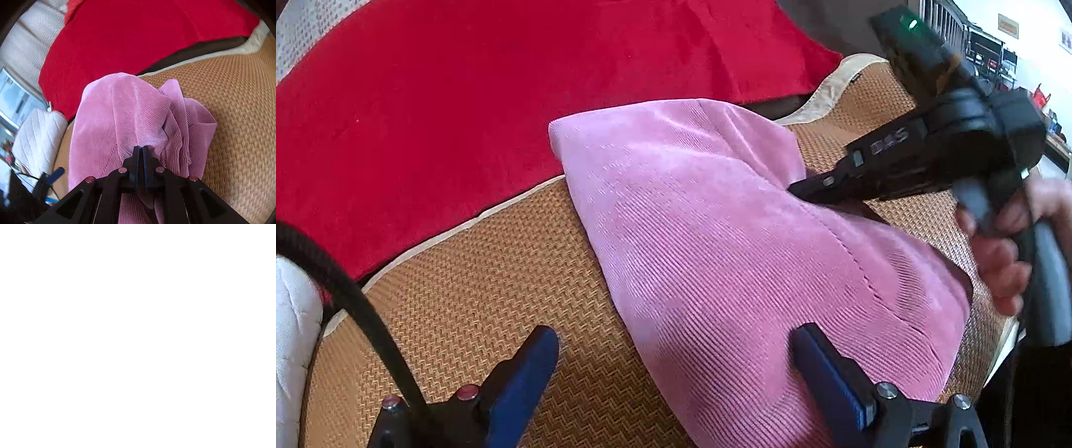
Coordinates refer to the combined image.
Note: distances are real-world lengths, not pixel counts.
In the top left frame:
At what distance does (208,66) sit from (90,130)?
24.4cm

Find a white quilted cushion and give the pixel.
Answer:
(38, 134)

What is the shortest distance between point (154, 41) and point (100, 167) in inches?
13.62

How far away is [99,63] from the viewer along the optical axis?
36.1cm

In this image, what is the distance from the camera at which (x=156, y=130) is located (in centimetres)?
11.1

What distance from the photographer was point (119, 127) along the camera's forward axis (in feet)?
0.416

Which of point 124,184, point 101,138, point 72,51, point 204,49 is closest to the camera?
point 124,184

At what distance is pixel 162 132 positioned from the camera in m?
0.112

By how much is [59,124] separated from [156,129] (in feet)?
2.111

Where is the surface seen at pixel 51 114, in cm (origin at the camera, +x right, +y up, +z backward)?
(-56.8, 3.8, -51.2)

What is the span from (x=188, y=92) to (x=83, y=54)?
465 mm

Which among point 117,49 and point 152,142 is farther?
point 117,49

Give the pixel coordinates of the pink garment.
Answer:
(112, 112)

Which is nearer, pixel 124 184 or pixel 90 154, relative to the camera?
pixel 124 184

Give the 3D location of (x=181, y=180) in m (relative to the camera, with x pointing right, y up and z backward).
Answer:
(0.032, -0.045, -0.067)

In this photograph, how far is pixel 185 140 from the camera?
0.332 feet

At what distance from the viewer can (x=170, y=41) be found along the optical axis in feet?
0.794

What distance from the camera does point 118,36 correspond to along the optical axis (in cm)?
28.4

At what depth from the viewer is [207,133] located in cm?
10.4
